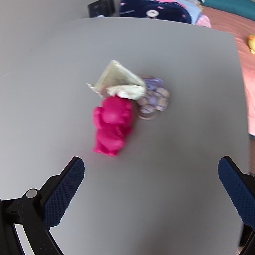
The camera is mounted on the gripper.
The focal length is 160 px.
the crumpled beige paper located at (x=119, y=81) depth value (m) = 0.151
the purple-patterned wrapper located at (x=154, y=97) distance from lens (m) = 0.189
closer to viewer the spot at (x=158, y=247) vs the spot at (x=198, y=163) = spot at (x=158, y=247)
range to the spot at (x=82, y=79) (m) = 0.254
